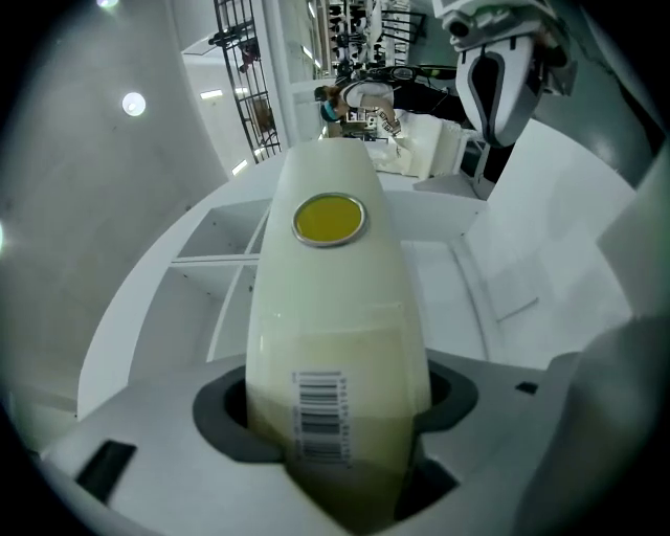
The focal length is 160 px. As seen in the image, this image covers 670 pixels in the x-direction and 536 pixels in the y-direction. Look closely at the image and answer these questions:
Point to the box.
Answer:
(336, 314)

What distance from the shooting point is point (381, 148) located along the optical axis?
4.614 feet

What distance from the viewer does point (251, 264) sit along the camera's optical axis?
33.8cm

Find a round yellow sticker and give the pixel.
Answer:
(329, 221)

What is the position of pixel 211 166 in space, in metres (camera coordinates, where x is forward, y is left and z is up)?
(3.007, 3.149, 2.578)

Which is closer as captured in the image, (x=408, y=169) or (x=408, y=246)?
(x=408, y=246)

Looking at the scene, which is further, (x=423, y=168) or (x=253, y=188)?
(x=253, y=188)

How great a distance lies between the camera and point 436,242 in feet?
2.16

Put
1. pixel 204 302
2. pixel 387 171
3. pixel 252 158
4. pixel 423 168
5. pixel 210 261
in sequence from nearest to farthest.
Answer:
pixel 210 261 < pixel 204 302 < pixel 423 168 < pixel 387 171 < pixel 252 158

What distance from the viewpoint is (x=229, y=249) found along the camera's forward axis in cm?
64.1

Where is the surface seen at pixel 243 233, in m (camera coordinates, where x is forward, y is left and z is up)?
(0.630, 0.405, 0.149)

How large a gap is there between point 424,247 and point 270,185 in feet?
3.56

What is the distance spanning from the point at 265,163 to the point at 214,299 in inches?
59.26

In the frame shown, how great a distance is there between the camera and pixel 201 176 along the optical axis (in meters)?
2.89

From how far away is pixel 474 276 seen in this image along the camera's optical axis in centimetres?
52.1

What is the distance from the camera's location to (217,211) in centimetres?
53.0

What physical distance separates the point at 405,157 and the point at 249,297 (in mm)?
1380

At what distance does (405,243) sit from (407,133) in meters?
1.16

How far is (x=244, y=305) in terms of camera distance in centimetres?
33.4
